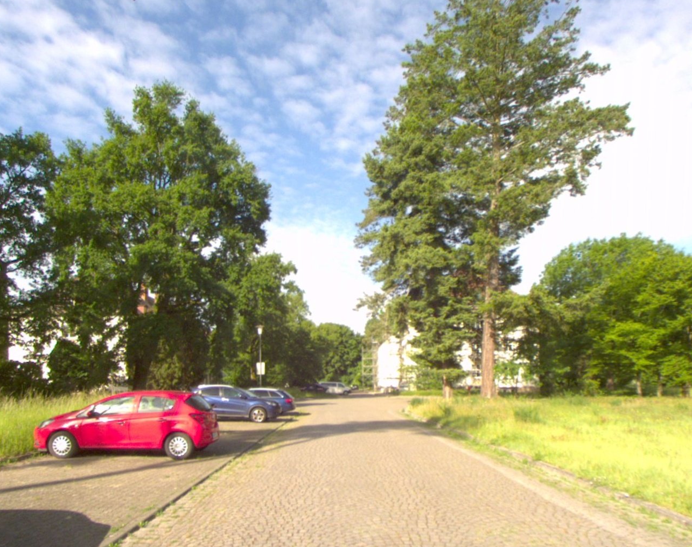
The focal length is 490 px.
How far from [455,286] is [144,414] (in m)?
24.6

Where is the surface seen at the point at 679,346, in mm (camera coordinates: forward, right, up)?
(35220, 23773, -5292)

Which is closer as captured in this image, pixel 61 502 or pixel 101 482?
pixel 61 502

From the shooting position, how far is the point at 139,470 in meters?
9.20

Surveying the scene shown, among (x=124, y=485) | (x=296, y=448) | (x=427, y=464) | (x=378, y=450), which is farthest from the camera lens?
(x=296, y=448)

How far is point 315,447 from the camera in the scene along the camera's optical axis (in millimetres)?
12146

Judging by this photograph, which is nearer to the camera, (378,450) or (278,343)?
(378,450)

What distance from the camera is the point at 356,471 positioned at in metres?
8.47

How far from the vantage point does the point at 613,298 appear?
39197mm

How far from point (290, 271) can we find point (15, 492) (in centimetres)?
7077

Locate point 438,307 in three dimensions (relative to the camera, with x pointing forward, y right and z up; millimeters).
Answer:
(32855, 6055, -2336)

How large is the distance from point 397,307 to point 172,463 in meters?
24.0

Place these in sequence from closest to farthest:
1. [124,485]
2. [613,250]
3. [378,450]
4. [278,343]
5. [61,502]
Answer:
[61,502] → [124,485] → [378,450] → [613,250] → [278,343]

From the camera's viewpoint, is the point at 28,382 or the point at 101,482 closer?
the point at 101,482

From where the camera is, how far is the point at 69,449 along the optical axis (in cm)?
976

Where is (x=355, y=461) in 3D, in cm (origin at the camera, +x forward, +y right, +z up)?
(964, 18, -385)

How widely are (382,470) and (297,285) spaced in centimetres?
7059

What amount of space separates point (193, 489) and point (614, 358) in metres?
39.0

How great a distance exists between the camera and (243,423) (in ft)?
64.9

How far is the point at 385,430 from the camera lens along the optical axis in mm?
15948

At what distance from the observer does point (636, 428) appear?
14086 millimetres

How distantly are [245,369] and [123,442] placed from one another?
7000 cm

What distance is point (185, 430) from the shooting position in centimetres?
991
